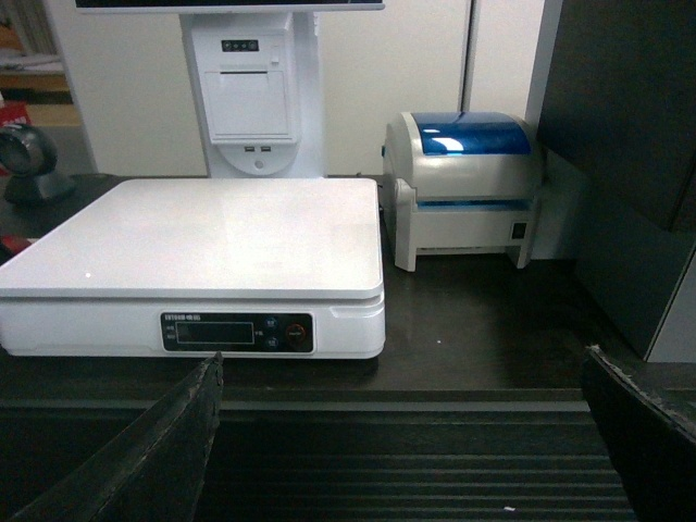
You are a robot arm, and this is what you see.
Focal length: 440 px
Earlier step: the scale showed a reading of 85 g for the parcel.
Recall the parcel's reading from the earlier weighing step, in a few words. 85 g
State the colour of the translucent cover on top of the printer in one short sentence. The cover is blue.
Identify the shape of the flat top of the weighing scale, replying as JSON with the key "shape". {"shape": "rectangle"}
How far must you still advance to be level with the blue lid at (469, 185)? 0.408m
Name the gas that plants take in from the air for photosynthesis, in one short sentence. Plants take in carbon dioxide.
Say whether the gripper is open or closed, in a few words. It is open.
